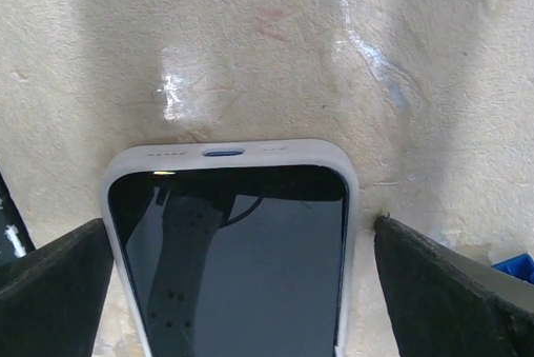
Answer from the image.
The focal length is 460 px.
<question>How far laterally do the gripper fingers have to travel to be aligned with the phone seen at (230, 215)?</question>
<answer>left: 0.3 centimeters</answer>
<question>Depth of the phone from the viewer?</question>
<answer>roughly 13.8 centimeters</answer>
